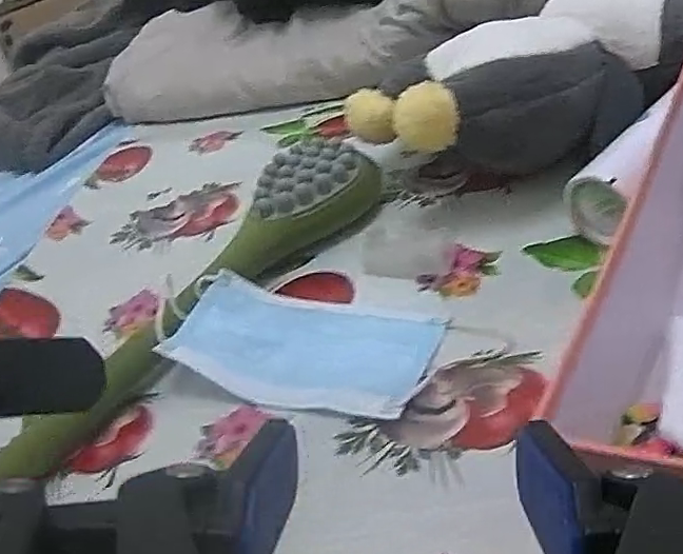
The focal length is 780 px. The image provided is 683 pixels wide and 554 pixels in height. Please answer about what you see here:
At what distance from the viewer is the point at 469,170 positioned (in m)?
0.639

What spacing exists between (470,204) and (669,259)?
0.202 meters

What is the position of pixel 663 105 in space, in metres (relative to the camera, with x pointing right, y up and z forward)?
(0.234, 0.125, 0.527)

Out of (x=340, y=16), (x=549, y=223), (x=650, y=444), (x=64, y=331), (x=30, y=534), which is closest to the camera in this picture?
(x=30, y=534)

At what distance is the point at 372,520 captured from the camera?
390 mm

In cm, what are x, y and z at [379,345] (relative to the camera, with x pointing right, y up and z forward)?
(2.4, -4.4, 49.5)

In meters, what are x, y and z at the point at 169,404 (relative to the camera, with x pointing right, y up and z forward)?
(-0.115, -0.085, 0.508)

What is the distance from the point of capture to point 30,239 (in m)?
0.746

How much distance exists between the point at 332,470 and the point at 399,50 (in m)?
0.486

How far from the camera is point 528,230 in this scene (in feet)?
1.806

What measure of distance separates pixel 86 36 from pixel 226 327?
826 mm

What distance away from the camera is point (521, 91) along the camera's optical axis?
518mm

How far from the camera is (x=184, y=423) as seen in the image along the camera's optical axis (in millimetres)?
489

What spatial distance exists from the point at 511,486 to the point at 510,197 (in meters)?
0.271

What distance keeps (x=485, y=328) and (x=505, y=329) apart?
13 millimetres

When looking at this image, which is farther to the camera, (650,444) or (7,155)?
(7,155)

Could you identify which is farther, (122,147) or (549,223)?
(122,147)

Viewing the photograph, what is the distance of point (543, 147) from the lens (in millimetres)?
543

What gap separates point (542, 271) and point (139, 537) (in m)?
0.459

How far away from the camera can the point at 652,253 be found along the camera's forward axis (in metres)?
0.382

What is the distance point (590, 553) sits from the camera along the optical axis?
8.8 cm

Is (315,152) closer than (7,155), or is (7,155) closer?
(315,152)

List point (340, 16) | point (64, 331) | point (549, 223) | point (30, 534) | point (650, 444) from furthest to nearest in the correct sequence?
1. point (340, 16)
2. point (64, 331)
3. point (549, 223)
4. point (650, 444)
5. point (30, 534)
